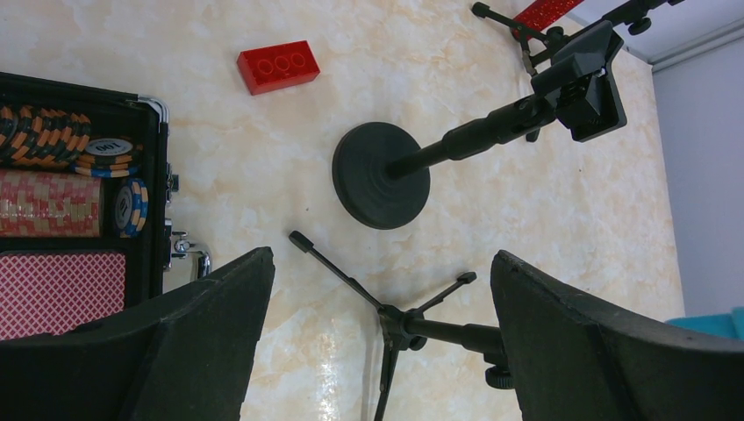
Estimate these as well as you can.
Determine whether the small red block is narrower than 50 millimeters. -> Yep.
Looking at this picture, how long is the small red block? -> It's 66 millimeters long.
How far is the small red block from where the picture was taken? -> 333 millimeters.
